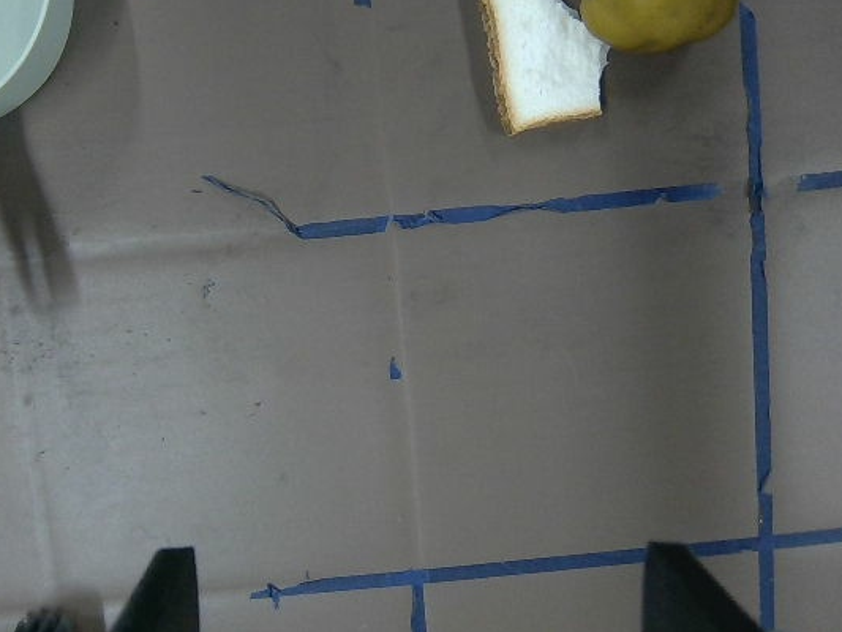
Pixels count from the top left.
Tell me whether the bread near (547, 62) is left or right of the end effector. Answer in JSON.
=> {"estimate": "right"}
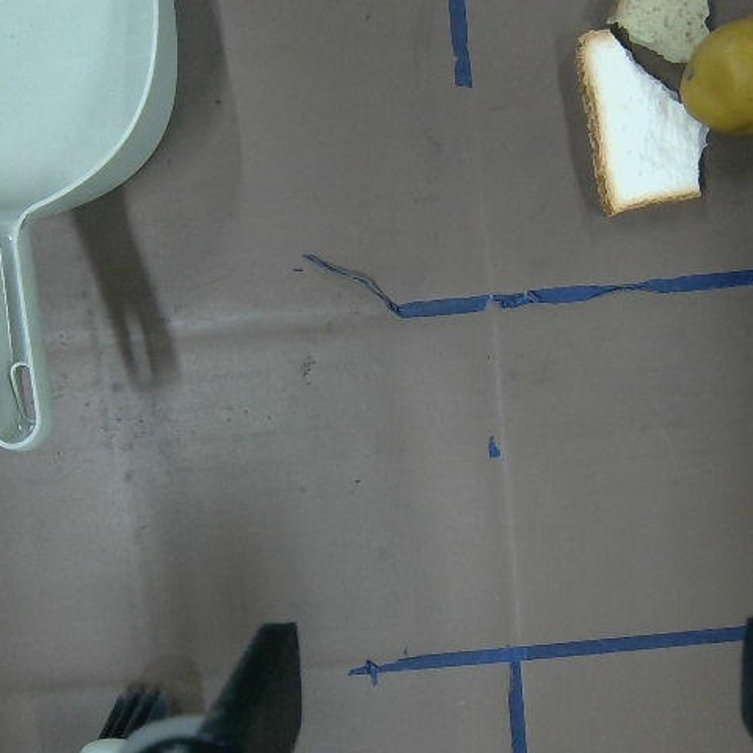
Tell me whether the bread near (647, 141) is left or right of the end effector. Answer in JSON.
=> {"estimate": "right"}
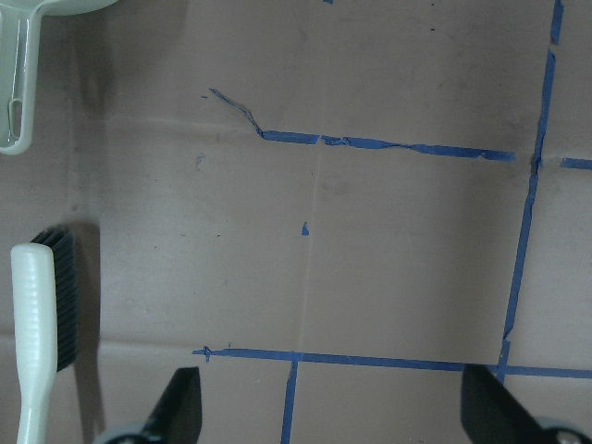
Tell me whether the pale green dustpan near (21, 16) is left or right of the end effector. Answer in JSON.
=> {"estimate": "left"}
